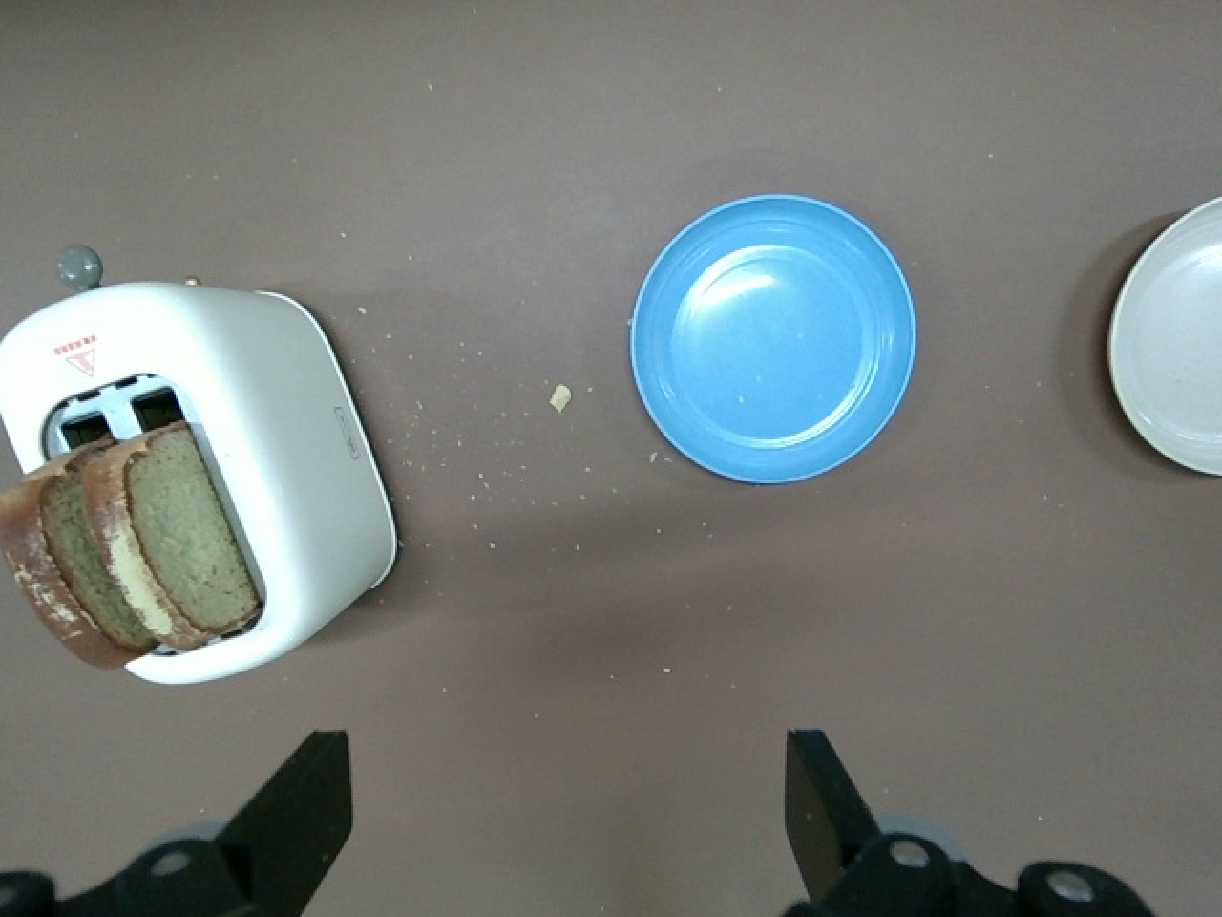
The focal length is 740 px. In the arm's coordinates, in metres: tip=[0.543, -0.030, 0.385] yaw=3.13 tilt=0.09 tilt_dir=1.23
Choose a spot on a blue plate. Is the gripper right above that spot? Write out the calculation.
Blue plate: pixel (774, 323)
Spot straight below the gripper: (619, 457)
Error right in the image ≈ 0.112 m
Error up in the image ≈ 0.095 m
Image right, in the arm's axes = (cos(yaw), sin(yaw)) = (cos(3.13), sin(3.13)) = (-1.000, 0.012)
Image up, in the arm's axes = (-sin(yaw), cos(yaw)) = (-0.012, -1.000)
Move = error right * image right + error up * image up = 0.112 * (-1.000, 0.012) + 0.095 * (-0.012, -1.000) = (-0.113, -0.094) m
Goal = tip + move = (0.543, -0.030) + (-0.113, -0.094) = (0.430, -0.124) m
Distance to move = sqrt((-0.113)^2 + (-0.094)^2) = 0.147 m
Lined up (within 0.02 m)? 0.147 >= 0.02, so no
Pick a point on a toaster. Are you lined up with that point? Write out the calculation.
Toaster: pixel (121, 362)
Spot straight below the gripper: (619, 457)
Error right in the image ≈ -0.256 m
Error up in the image ≈ 0.082 m
Image right, in the arm's axes = (cos(yaw), sin(yaw)) = (cos(3.13), sin(3.13)) = (-1.000, 0.012)
Image up, in the arm's axes = (-sin(yaw), cos(yaw)) = (-0.012, -1.000)
Move = error right * image right + error up * image up = -0.256 * (-1.000, 0.012) + 0.082 * (-0.012, -1.000) = (0.255, -0.085) m
Goal = tip + move = (0.543, -0.030) + (0.255, -0.085) = (0.798, -0.115) m
Distance to move = sqrt(0.255^2 + (-0.085)^2) = 0.269 m
Lined up (within 0.02 m)? 0.269 >= 0.02, so no
